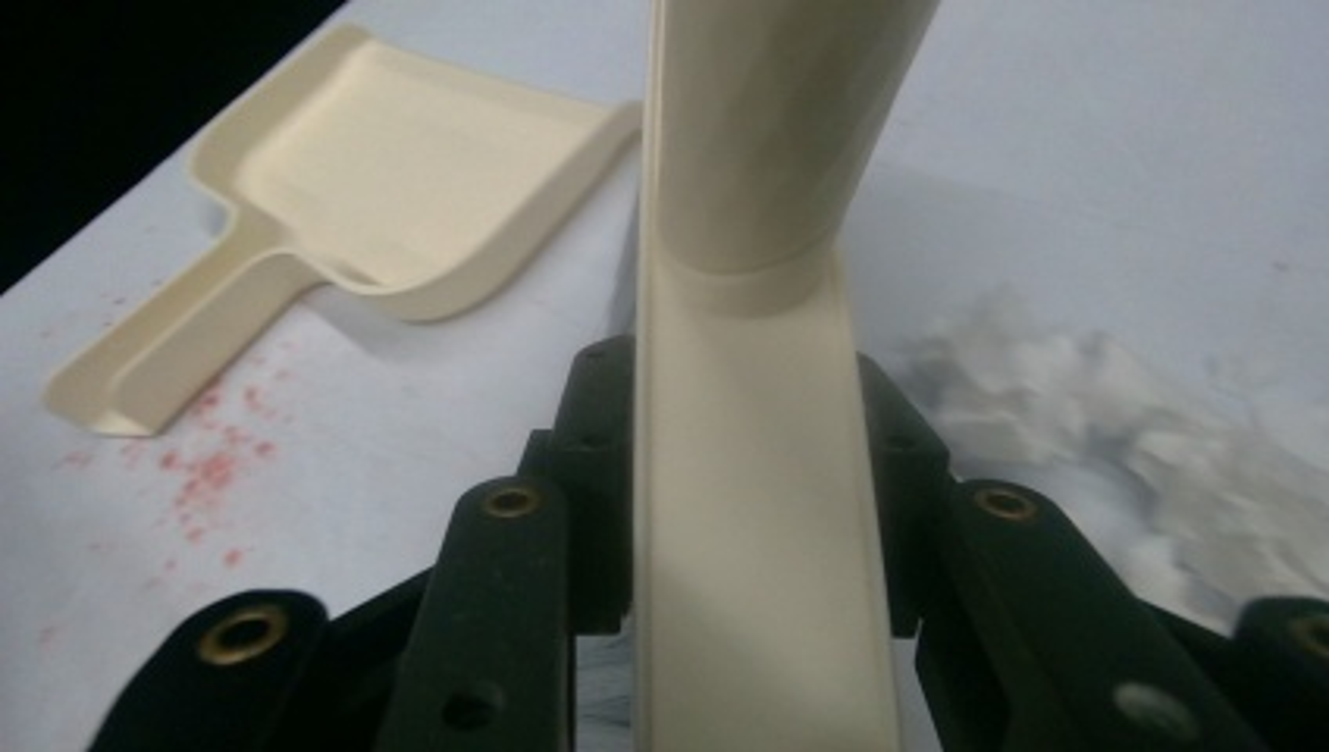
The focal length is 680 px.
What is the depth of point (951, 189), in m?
0.18
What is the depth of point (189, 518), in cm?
19.2
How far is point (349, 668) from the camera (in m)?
0.06
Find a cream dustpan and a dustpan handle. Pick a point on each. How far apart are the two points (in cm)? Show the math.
Cream dustpan: at (393, 167), depth ≈ 25.5 cm
Dustpan handle: at (130, 380), depth ≈ 20.0 cm
Offset in the image plane ≈ 9.8 cm
Depth offset = 25.5 - 20.0 = 5.5 cm
Distance = sqrt(offset in the image plane^2 + depth offset^2) = sqrt(9.8^2 + 5.5^2) = 11.2 cm
